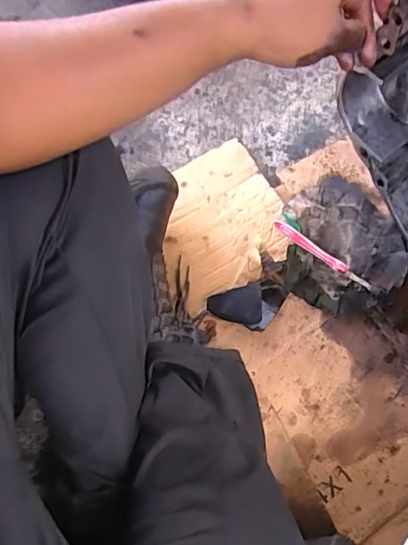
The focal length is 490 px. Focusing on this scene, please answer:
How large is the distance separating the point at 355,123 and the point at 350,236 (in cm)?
12.8

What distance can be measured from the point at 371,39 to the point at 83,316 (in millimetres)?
354

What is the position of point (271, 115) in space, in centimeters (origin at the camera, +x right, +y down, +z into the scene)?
(10.1, -21.2, 74.8)

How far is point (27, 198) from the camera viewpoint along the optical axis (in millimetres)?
439

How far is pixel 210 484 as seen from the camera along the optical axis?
1.283ft

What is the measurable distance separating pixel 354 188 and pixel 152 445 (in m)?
0.43

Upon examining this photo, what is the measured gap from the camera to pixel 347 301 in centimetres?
60.1

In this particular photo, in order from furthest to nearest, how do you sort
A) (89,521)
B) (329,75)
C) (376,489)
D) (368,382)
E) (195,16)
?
1. (329,75)
2. (368,382)
3. (376,489)
4. (89,521)
5. (195,16)

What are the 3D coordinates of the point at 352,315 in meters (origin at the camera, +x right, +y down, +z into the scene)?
(0.187, 0.056, 0.597)

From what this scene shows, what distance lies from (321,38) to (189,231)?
307 mm

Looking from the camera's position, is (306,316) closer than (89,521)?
No

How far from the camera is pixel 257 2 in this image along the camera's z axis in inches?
15.69

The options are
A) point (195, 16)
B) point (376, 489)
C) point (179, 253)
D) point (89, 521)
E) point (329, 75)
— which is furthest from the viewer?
point (329, 75)

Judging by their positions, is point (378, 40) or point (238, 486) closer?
point (238, 486)

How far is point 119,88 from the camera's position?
39.7 centimetres

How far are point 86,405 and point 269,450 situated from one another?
218 millimetres

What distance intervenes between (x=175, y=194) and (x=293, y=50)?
243 millimetres

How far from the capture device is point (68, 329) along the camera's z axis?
432mm

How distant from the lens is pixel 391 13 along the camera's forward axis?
450 mm

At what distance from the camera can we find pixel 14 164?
1.330 feet

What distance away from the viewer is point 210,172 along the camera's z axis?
2.275 feet

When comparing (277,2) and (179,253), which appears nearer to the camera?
(277,2)

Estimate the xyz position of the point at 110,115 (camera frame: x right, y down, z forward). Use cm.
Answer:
(-6.7, -11.0, 40.6)
